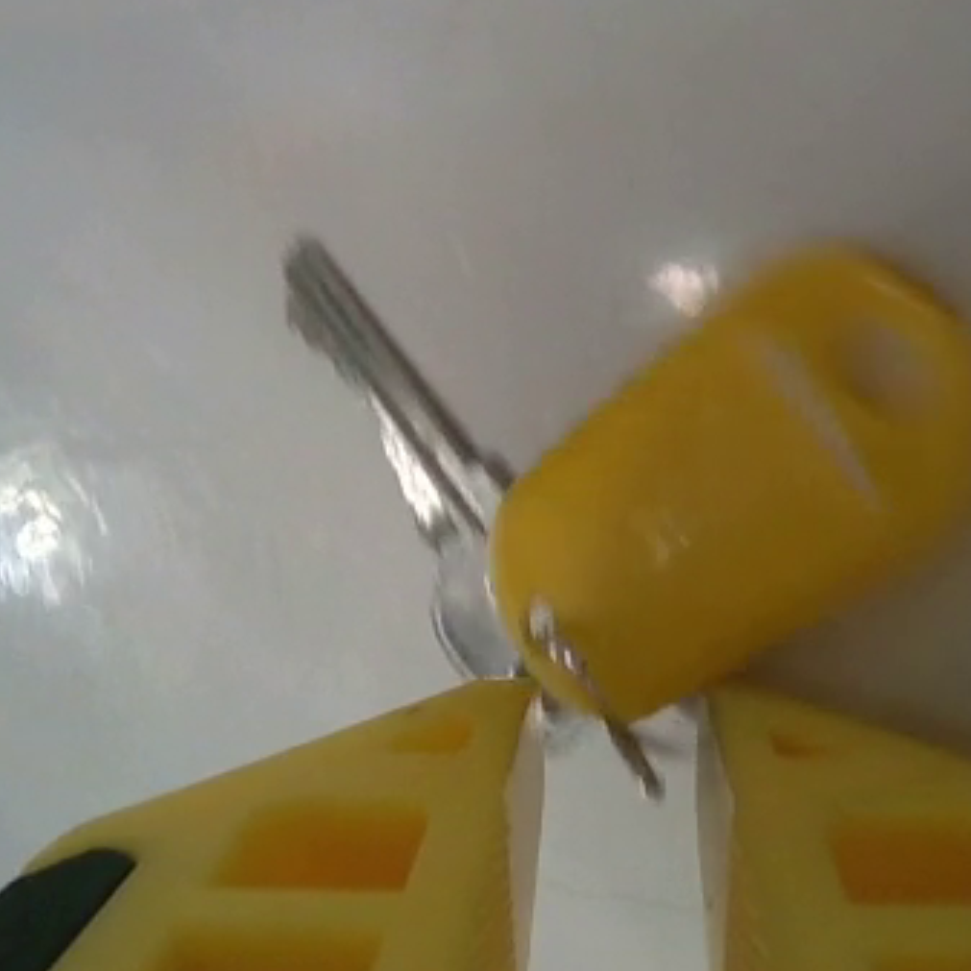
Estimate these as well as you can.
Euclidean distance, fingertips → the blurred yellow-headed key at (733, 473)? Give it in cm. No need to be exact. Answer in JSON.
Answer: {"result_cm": 3}
